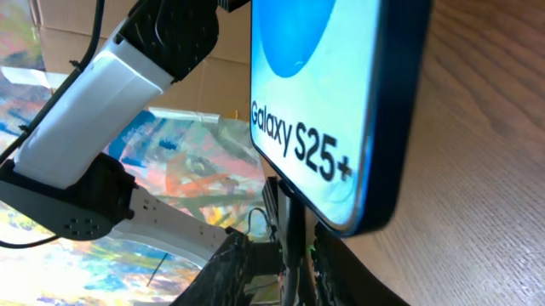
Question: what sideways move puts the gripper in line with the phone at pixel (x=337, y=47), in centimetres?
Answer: 1.2 centimetres to the right

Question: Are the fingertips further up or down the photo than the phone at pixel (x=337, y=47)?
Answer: down

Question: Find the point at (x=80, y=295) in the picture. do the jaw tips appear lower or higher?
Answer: higher

